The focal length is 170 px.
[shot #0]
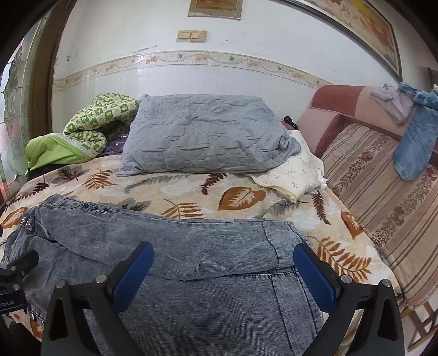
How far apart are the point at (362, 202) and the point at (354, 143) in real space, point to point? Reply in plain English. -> The 3D distance between the point at (362, 202) and the point at (354, 143) comes to 11 inches.
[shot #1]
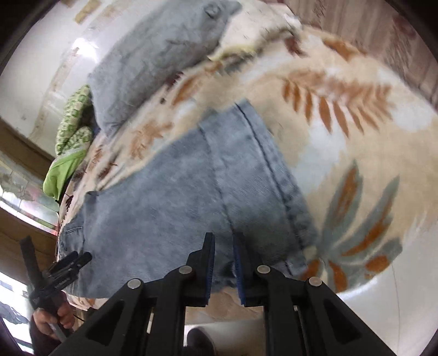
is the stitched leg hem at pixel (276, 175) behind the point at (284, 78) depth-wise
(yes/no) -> no
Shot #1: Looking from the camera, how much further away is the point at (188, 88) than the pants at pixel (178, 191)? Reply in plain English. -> The point at (188, 88) is more remote from the camera than the pants at pixel (178, 191) by 7 inches.
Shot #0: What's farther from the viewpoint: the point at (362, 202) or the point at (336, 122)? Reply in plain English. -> For the point at (362, 202) versus the point at (336, 122), the deeper object is the point at (336, 122).
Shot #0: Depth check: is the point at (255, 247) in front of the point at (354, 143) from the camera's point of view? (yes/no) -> yes
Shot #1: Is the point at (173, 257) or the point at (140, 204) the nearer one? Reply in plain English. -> The point at (173, 257) and the point at (140, 204) differ in depth, and the closer of them is the point at (173, 257).
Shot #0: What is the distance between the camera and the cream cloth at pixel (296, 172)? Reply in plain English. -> The estimated depth of the cream cloth at pixel (296, 172) from the camera is 20 inches.
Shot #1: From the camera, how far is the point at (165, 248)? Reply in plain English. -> The point at (165, 248) sits 6 inches from the camera.
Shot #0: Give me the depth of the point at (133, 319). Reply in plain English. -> The point at (133, 319) appears at a camera distance of 6 inches.
